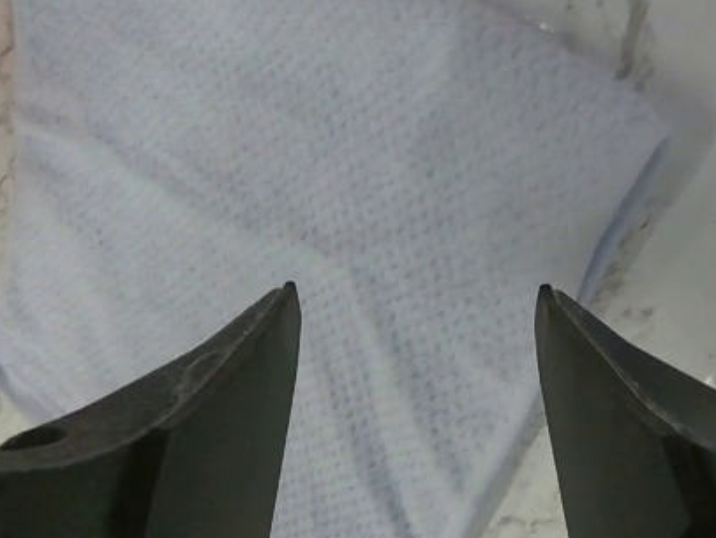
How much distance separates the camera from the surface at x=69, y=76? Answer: 28.0 cm
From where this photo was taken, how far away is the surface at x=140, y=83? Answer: 25.8 cm
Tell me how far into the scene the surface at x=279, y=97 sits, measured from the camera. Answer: 22.4 cm
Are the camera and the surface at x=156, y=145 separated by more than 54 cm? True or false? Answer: false
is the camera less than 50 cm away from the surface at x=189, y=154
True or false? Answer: true
